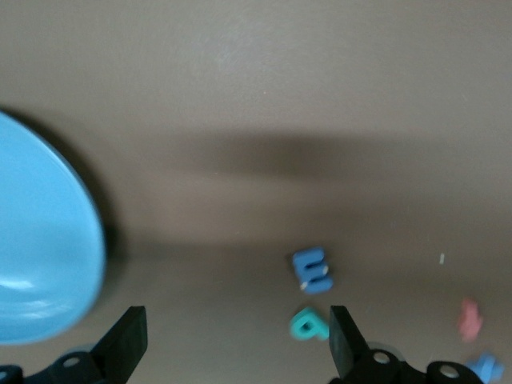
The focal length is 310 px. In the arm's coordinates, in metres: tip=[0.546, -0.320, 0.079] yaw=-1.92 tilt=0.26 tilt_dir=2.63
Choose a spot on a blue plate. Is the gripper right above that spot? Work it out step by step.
Blue plate: pixel (52, 244)
Spot straight below the gripper: (250, 236)
Error right in the image ~ -0.159 m
Error up in the image ~ -0.004 m
Image right, in the arm's axes = (cos(yaw), sin(yaw)) = (cos(-1.92), sin(-1.92)) = (-0.342, -0.940)
Image up, in the arm's axes = (-sin(yaw), cos(yaw)) = (0.940, -0.342)
Move = error right * image right + error up * image up = -0.159 * (-0.342, -0.940) + (-0.004) * (0.940, -0.342) = (0.051, 0.151) m
Target = tip + move = (0.546, -0.320) + (0.051, 0.151) = (0.597, -0.169) m
Distance to move = sqrt(0.051**2 + 0.151**2) = 0.159 m
Lined up (within 0.02 m)? 0.159 >= 0.02, so no
